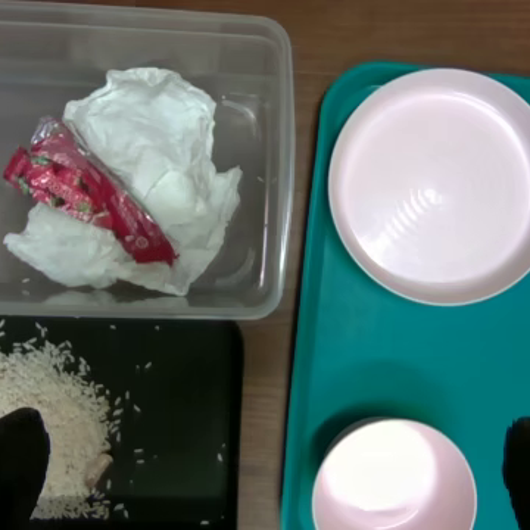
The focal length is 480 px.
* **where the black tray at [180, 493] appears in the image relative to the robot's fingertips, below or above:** below
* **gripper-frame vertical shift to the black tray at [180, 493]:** down: 26.1 centimeters
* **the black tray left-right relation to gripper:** left
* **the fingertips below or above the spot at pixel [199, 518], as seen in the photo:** above
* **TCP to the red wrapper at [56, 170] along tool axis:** 27.2 centimeters
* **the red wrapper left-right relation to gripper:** left
